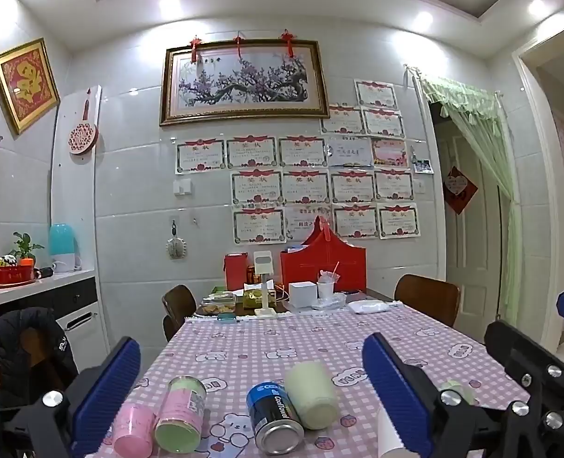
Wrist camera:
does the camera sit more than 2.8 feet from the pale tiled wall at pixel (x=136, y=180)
Yes.
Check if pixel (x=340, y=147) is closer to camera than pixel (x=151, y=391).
No.
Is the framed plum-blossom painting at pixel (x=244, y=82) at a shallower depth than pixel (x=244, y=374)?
No.
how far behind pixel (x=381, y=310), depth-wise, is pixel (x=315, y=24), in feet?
About 2.1 feet.
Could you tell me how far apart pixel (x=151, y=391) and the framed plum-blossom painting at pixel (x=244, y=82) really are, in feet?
About 5.2 feet.
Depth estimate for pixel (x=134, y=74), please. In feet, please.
About 4.8 feet.
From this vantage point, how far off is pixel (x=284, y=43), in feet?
About 5.1 feet.
